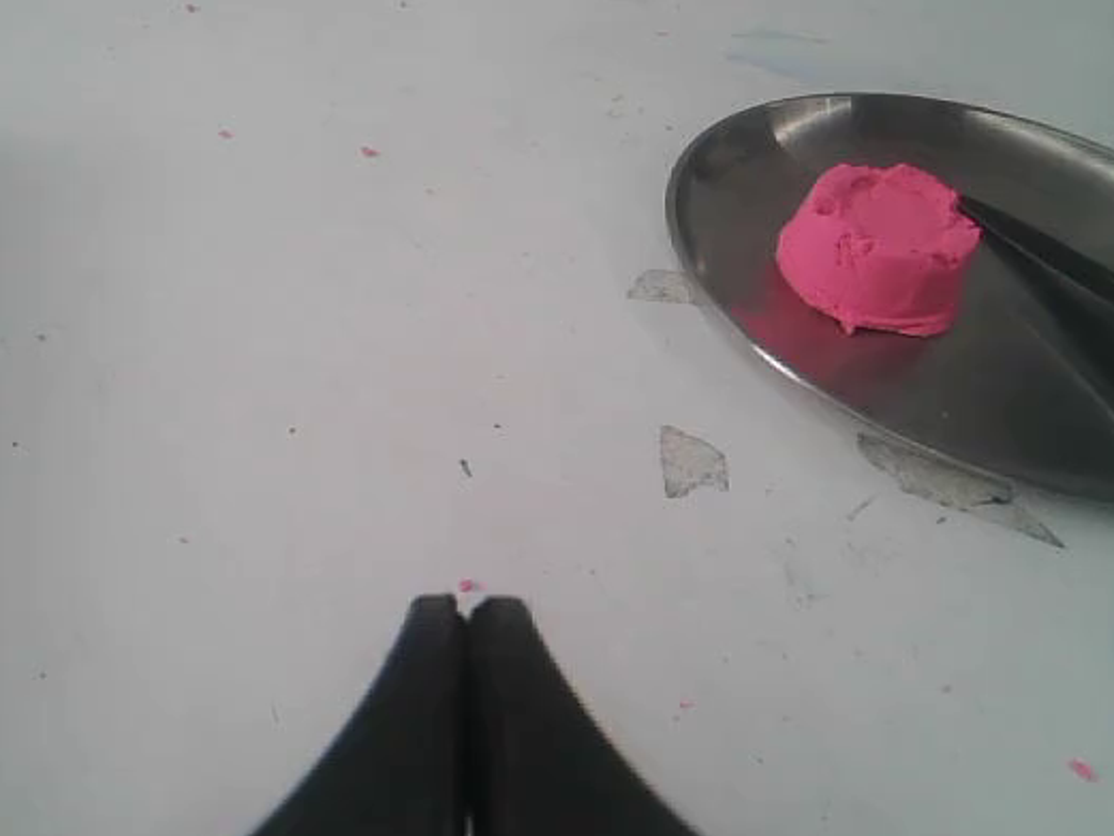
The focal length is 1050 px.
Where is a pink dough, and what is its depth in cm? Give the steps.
Pixel: (877, 246)
Endpoints: (791, 221), (962, 275)
Span in pixels = √((962 − 791)² + (275 − 221)²) = 179 px
Actual span ≈ 6.1 cm
Distance = focal length × actual span / span in pixels = 1050 × 6.1 / 179 = 35.8 cm
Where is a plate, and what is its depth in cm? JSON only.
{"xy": [997, 396], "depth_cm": 36.6}
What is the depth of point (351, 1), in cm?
57.8
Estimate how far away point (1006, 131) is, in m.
0.496
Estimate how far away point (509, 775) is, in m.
0.080
